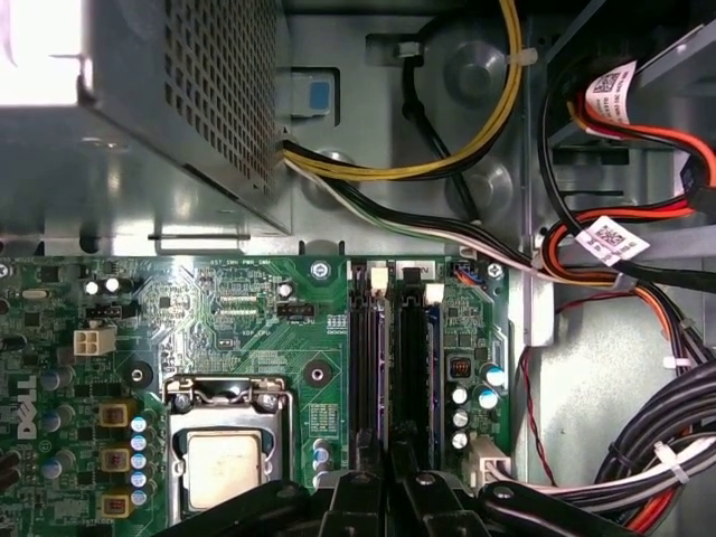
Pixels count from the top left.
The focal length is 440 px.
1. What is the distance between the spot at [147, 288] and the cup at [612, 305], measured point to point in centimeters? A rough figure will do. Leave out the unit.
Can't see any cup
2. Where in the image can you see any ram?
[413, 370]
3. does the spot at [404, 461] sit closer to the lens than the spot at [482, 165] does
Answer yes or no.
Yes
